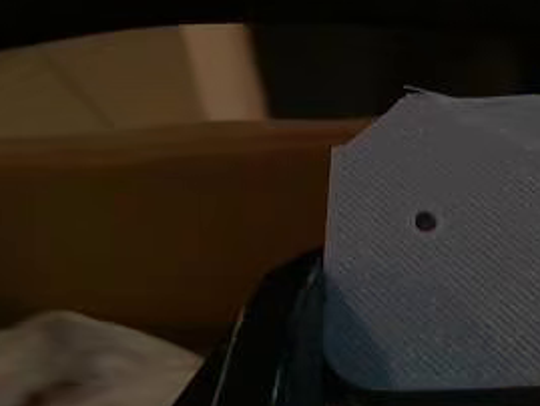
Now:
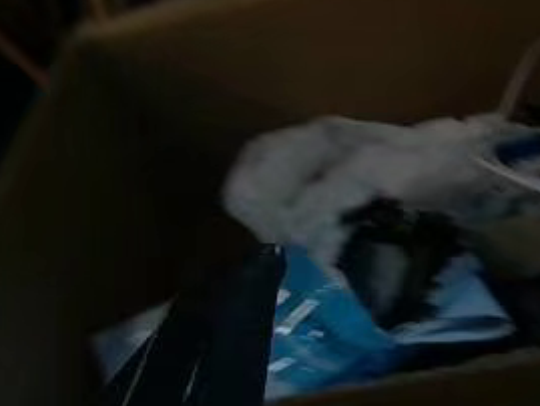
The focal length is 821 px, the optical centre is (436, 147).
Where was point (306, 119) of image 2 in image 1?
[23, 313]
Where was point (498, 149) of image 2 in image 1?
out of view
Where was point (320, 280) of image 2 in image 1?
out of view
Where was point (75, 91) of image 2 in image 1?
out of view
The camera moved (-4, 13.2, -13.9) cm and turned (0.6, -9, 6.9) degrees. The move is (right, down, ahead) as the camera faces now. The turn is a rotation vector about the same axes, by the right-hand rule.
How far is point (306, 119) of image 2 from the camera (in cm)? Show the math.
Match in image 1: (23, 313)
Lens distortion: small
Without the rotation = (23, 313) rotated by (-0.6, 9, -6.9) degrees = (194, 350)
Parallax in y = 350 - 119 = 231 px
Pixels from centre = 350 - 147 = 203 px
Depth = (focal length * move down - pixels from centre * move ahead) / parallax = (821 * 13.2 - 203 * (-13.9)) / 231 = (10837.2 - (-2821.7)) / 231 = 13658.9 / 231 = 59.1 cm
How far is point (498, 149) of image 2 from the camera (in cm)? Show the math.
Match in image 1: out of view, so can't triangulate
Depth by eye ≈ 47.8 cm
